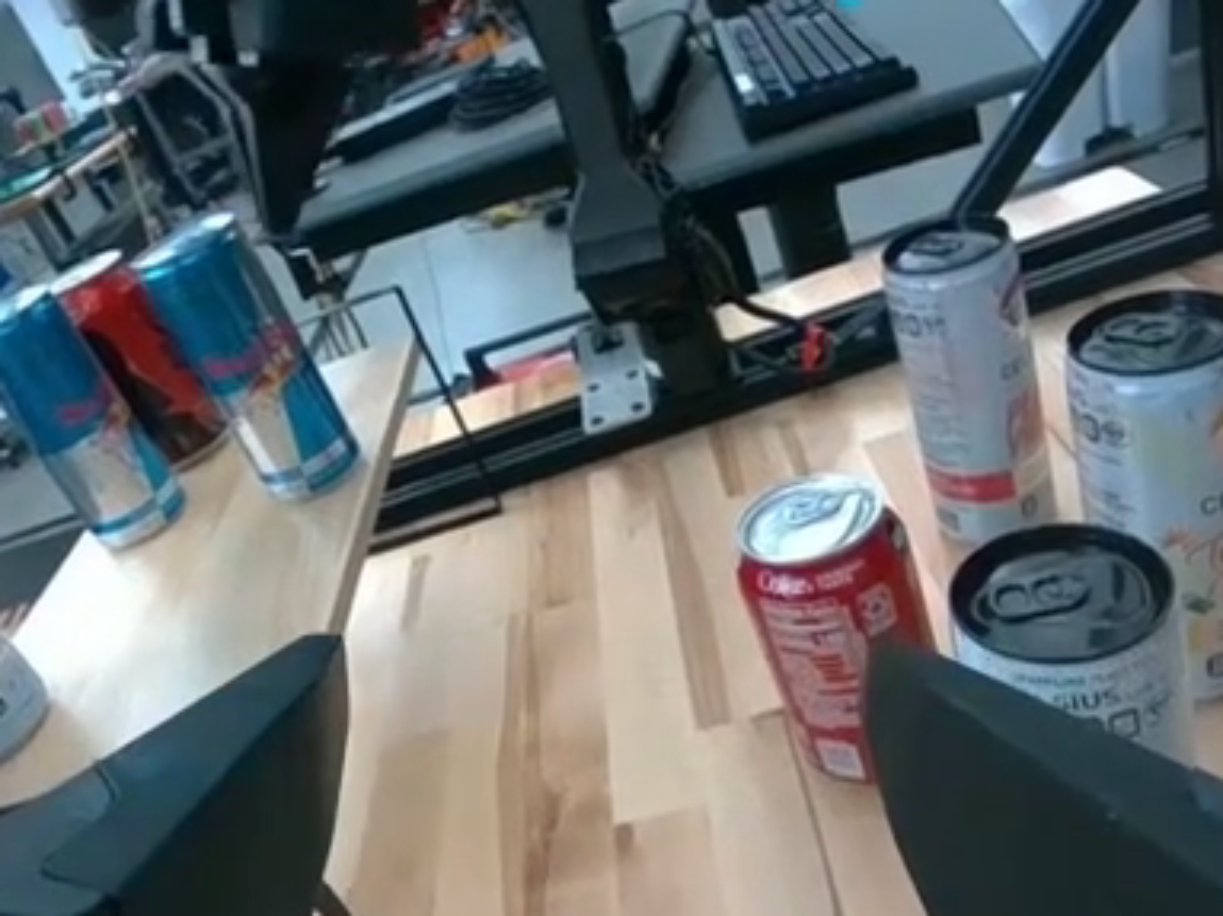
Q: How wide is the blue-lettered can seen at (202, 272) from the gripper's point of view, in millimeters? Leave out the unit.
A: 48
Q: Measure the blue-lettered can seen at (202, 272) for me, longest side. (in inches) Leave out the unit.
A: 5.5
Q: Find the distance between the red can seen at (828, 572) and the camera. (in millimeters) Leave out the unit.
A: 372
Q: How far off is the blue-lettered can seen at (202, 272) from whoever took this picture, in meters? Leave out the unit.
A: 0.466
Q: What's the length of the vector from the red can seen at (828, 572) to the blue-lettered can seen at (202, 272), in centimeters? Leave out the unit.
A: 30.0
